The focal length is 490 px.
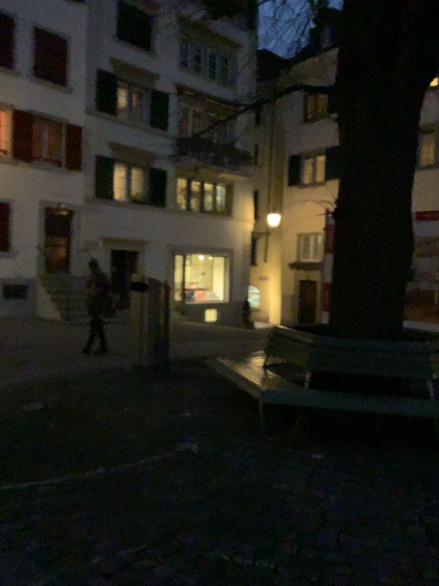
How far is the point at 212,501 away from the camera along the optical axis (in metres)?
2.56

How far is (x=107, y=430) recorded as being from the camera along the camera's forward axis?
3613 millimetres

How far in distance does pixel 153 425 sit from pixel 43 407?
3.39ft

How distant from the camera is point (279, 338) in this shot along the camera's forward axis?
4.36m

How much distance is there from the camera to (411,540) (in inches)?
88.8

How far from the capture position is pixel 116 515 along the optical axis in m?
2.35

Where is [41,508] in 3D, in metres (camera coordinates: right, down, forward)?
(-0.86, 1.07, 2.37)

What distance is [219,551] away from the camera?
6.84ft

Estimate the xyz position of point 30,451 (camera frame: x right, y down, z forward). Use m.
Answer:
(-1.20, 1.05, 3.13)

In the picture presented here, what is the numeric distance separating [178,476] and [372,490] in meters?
1.10

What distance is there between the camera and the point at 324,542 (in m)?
2.19

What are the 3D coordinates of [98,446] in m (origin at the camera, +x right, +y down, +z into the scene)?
(-0.80, 1.07, 3.29)

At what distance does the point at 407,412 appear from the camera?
3420 millimetres

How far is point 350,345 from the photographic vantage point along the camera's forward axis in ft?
12.4
